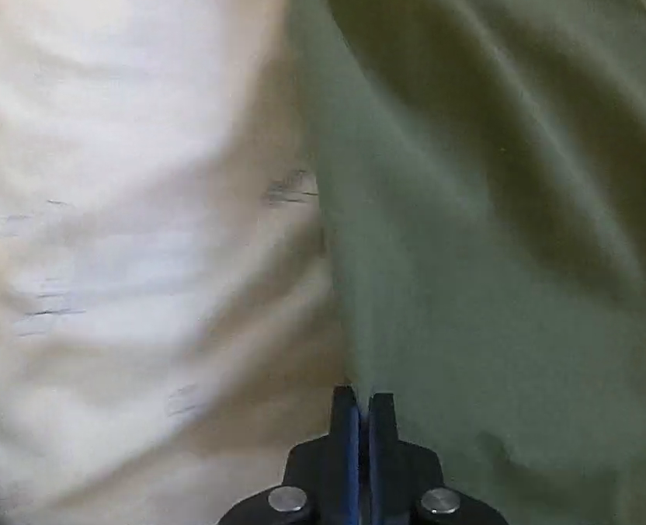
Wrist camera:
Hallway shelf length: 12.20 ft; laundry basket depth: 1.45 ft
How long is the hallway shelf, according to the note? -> 12.20 ft
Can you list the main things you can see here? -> Green cloth, pale cloth with dark marks, black gripper
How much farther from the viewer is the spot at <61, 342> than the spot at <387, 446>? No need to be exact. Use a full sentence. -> The additional distance from the camera to the spot at <61, 342>, beyond the spot at <387, 446>, is 5 cm.
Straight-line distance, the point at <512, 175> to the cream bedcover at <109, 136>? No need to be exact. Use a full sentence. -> The cream bedcover at <109, 136> lies at a distance from the point at <512, 175> of about 14 cm.
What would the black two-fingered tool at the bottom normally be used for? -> It is used for gripping and picking things up.
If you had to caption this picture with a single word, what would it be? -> Fabric
